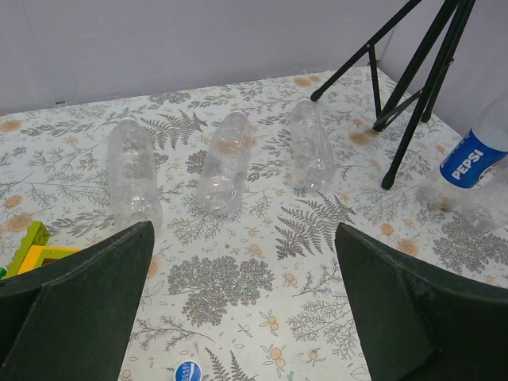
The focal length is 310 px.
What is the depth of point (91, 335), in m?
0.093
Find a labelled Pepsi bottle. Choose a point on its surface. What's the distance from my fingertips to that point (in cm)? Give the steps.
Where the fingertips would meet: at (244, 231), depth ~ 14.9 cm
Labelled Pepsi bottle: at (482, 148), depth ~ 41.3 cm
Forward = object depth - fingertip depth = 41.3 - 14.9 = 26.4 cm
Right of the fingertips ~ 31.6 cm
Down from the fingertips ~ -7.8 cm
Total distance = sqrt(forward**2 + right**2 + down**2) = sqrt(26.4**2 + 31.6**2 + (-7.8)**2) = 41.9 cm
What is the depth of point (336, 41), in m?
0.742
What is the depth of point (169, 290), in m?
0.369
